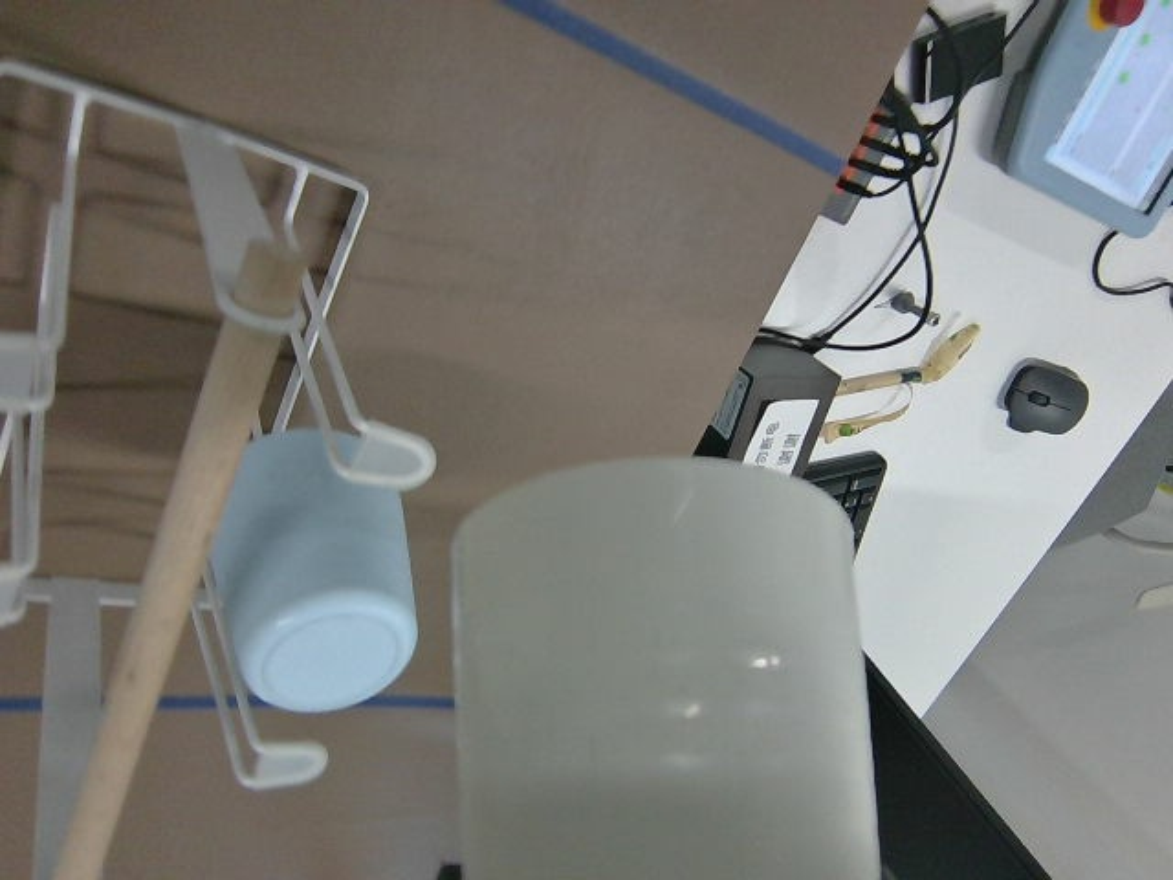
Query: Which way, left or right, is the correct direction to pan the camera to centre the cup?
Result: Left
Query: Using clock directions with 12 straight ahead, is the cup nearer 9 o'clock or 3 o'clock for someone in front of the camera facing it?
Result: 3 o'clock
